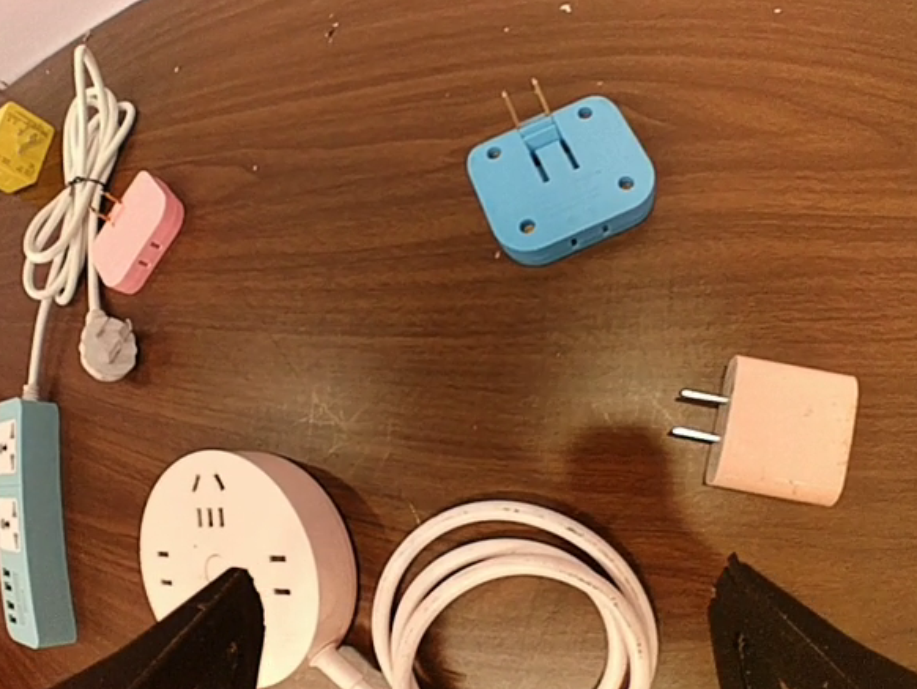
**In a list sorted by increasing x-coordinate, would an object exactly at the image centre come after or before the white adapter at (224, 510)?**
After

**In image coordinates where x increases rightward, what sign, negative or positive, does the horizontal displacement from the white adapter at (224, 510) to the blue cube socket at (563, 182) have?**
Positive

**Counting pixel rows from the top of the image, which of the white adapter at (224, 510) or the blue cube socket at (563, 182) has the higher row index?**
The white adapter

